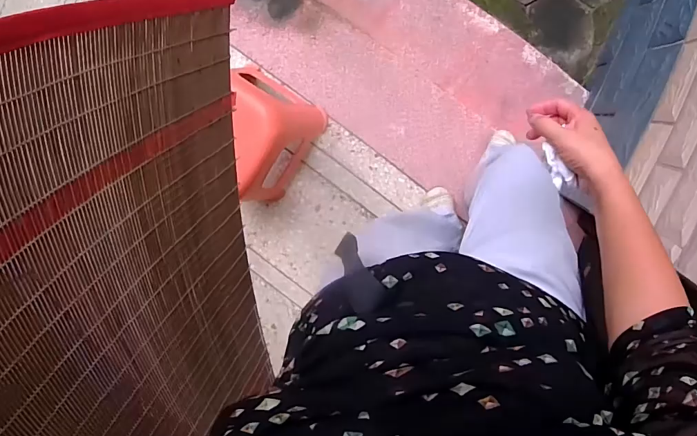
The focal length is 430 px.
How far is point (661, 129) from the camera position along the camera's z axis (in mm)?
664

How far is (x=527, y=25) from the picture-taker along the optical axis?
1249mm

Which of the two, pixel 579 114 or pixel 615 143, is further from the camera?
pixel 615 143

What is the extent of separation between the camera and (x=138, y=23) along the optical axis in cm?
41.7

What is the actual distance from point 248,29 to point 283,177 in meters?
0.464

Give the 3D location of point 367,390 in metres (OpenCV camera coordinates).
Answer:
(0.010, 0.094, 0.218)

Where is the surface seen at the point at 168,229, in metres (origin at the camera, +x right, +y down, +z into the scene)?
(-0.256, 0.019, 0.571)

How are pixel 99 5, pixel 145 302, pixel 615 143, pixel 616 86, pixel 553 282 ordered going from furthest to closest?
pixel 616 86 > pixel 615 143 > pixel 145 302 > pixel 553 282 > pixel 99 5

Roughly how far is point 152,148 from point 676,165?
0.822m

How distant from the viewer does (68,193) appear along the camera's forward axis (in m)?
0.370

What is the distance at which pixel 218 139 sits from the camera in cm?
66.3

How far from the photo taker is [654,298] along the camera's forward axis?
279 mm

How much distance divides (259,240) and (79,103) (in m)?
0.936

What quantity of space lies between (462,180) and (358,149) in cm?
30.3

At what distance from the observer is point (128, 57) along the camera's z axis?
0.417m

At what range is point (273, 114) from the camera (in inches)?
36.24

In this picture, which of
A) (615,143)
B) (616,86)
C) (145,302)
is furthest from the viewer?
(616,86)

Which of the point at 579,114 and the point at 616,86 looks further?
the point at 616,86

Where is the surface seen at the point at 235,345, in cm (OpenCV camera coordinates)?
(-22.9, 26.2, 81.9)

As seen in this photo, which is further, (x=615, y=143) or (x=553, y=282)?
(x=615, y=143)

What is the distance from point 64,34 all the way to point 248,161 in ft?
1.862

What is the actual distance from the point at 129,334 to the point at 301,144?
0.718 metres

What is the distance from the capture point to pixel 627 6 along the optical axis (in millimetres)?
1065
